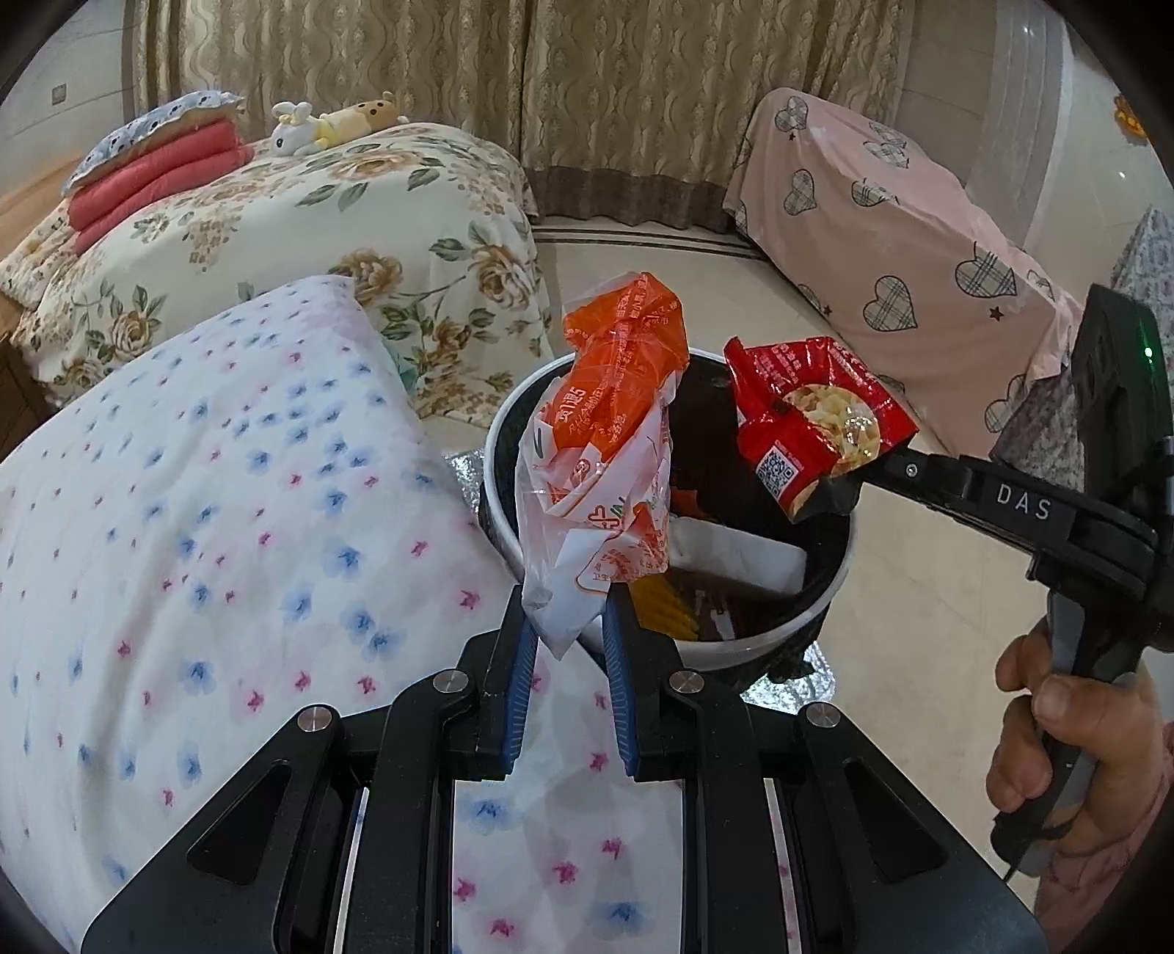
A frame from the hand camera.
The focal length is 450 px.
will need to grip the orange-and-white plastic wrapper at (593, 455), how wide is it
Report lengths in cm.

3.9 centimeters

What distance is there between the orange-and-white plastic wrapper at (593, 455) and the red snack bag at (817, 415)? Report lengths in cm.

10.5 centimeters

